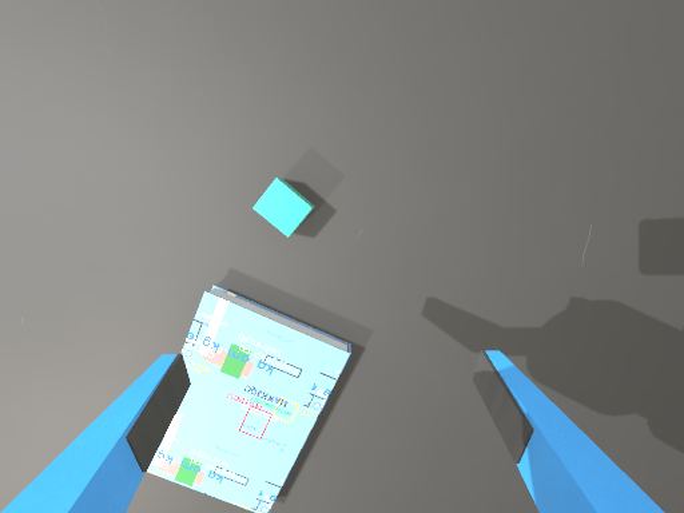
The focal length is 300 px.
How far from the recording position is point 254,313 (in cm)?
23.0

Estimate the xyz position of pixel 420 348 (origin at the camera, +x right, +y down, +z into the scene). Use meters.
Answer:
(0.065, 0.076, 0.252)

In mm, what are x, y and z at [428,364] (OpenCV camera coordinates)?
(72, 90, 255)

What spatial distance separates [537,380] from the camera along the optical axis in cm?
25.7

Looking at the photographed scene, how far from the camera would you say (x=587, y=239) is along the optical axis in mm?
232

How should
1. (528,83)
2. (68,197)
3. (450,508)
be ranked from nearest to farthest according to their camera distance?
1. (528,83)
2. (68,197)
3. (450,508)

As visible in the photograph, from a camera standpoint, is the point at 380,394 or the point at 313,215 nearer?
the point at 313,215

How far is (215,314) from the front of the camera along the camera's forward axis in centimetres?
23.1

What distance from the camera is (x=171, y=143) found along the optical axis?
0.724 feet

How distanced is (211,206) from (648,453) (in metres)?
0.43

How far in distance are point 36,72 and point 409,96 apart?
0.855ft

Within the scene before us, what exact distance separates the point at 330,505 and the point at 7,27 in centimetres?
45.4

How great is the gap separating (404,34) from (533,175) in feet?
0.44

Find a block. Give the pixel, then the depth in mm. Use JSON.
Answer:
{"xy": [283, 206], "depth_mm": 209}

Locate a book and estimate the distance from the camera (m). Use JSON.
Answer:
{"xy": [247, 400], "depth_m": 0.246}

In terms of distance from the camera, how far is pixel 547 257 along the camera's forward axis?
0.770ft

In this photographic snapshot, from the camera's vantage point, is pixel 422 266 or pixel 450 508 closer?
pixel 422 266

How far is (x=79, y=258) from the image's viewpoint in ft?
0.79

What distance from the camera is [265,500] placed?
26.7cm
